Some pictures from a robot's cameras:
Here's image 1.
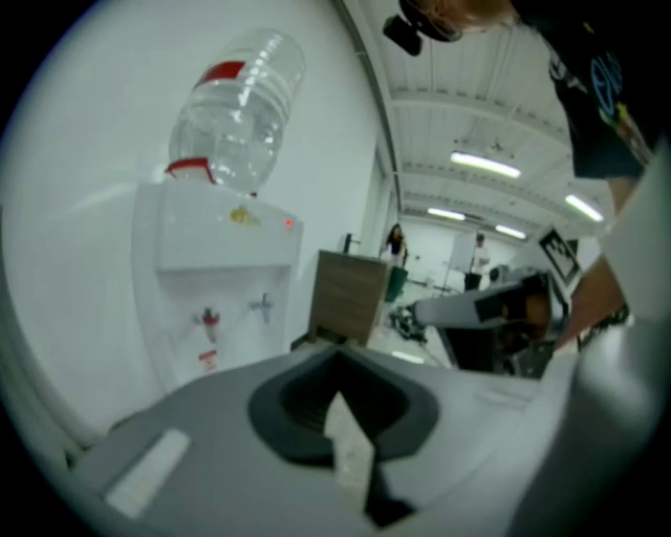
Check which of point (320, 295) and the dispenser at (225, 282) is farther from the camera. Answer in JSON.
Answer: {"estimate": "point (320, 295)"}
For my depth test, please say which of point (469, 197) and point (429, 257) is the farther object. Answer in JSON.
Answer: {"estimate": "point (429, 257)"}
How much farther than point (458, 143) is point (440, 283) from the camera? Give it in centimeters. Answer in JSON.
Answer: {"estimate_cm": 285}
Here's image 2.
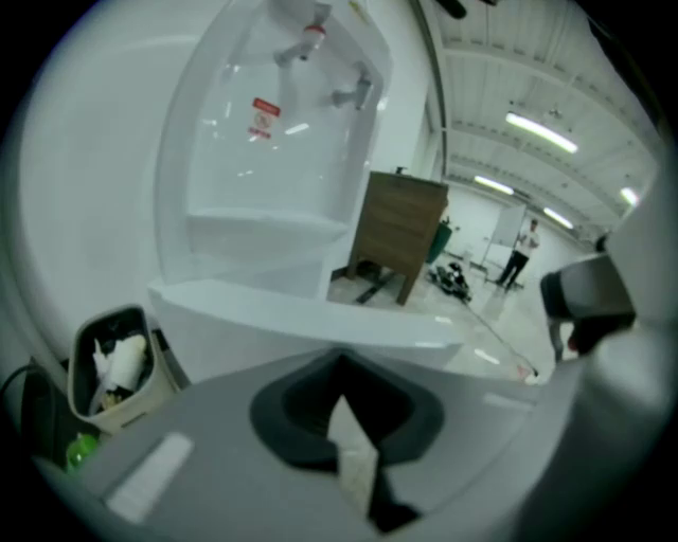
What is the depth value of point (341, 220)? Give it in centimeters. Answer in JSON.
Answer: {"estimate_cm": 29}
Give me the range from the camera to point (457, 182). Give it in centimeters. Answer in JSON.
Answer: {"estimate_cm": 353}
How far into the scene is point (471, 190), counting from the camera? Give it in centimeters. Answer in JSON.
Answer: {"estimate_cm": 343}
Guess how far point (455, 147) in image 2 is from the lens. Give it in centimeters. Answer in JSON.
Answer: {"estimate_cm": 262}
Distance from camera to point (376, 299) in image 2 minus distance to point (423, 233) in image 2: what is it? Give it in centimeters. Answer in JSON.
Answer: {"estimate_cm": 16}
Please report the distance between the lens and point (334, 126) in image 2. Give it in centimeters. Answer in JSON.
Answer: {"estimate_cm": 20}
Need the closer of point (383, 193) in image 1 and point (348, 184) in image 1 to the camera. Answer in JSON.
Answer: {"estimate": "point (348, 184) in image 1"}
